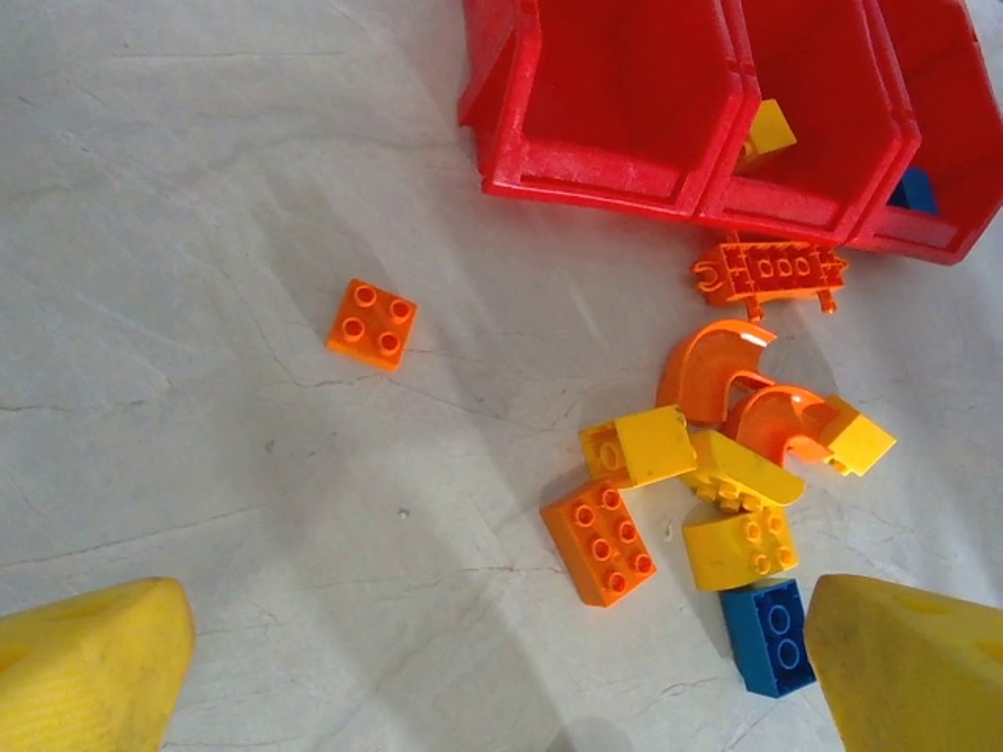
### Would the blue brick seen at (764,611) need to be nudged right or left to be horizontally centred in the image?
Left

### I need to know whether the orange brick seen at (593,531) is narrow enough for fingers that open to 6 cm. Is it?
Yes

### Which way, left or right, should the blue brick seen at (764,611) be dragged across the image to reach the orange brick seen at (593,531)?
Left

